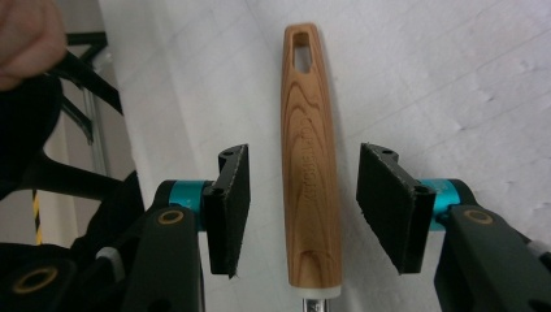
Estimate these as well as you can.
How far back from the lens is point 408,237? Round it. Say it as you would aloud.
Seven centimetres

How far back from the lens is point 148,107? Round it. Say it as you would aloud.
Twenty centimetres

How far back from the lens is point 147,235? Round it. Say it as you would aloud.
Six centimetres

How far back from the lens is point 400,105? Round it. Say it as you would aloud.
Twelve centimetres

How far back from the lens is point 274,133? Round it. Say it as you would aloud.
Fifteen centimetres

